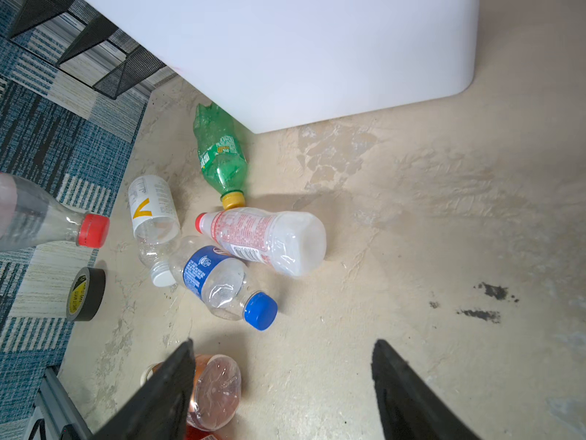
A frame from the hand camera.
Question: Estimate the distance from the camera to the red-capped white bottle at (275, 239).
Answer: 217 millimetres

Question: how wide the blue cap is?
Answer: 30 millimetres

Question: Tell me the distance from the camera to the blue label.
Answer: 282 millimetres

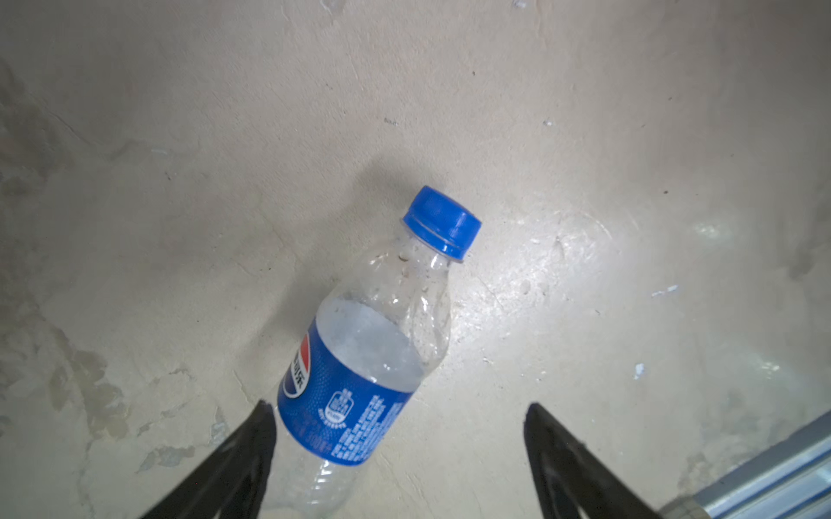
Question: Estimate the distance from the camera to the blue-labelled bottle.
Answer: 111 millimetres

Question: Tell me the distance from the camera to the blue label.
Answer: 117 millimetres

